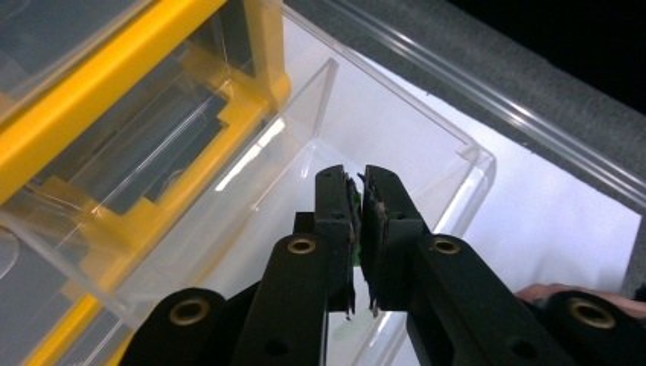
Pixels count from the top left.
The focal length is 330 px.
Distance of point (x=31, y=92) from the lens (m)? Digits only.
0.089
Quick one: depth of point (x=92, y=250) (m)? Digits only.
0.144
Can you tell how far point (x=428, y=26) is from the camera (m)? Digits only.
1.163
